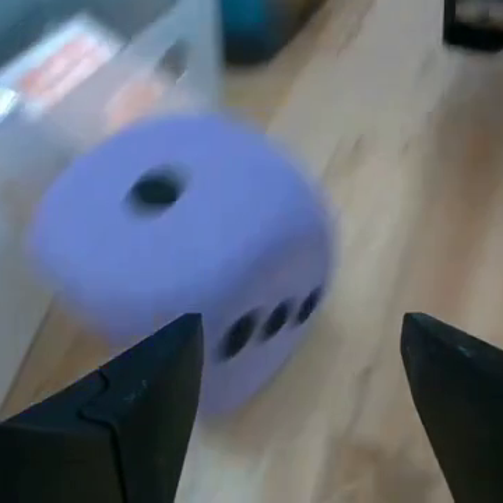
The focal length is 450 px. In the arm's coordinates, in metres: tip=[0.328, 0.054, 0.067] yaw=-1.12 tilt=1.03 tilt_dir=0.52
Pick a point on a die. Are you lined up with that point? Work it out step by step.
Die: pixel (179, 229)
Going straight down, the gripper lands at: (320, 434)
Error right in the image ≈ -0.035 m
Error up in the image ≈ 0.033 m
Image right, in the arm's axes = (cos(yaw), sin(yaw)) = (cos(-1.12), sin(-1.12)) = (0.436, -0.900)
Image up, in the arm's axes = (-sin(yaw), cos(yaw)) = (0.900, 0.436)
Move = error right × image right + error up × image up = -0.035 × (0.436, -0.900) + 0.033 × (0.900, 0.436) = (0.014, 0.046) m
Goal = tip + move = (0.328, 0.054) + (0.014, 0.046) = (0.342, 0.100) m
Distance to move = √(0.014² + 0.046²) = 0.048 m
Lined up (within 0.02 m)? 0.048 ≥ 0.02, so no
